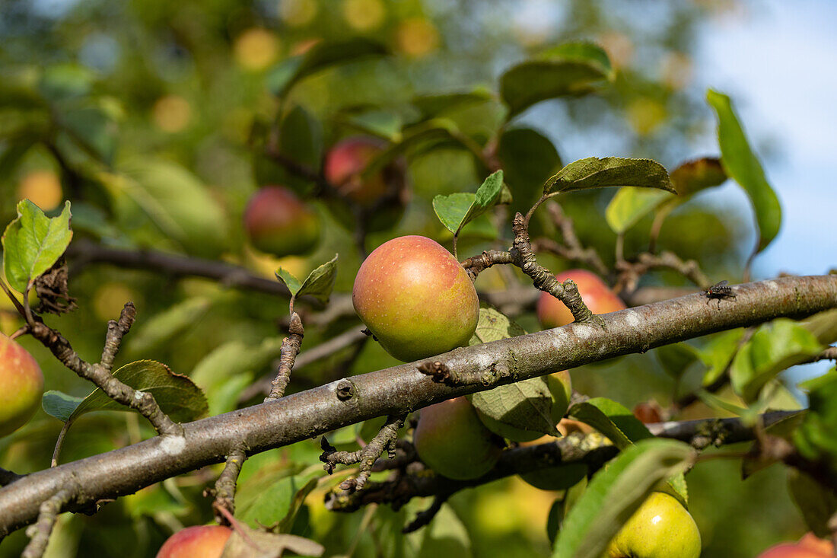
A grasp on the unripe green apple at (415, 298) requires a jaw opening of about 0.05 meters.
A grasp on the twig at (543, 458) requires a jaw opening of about 0.01 meters.
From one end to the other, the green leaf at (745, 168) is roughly 0.09 meters.
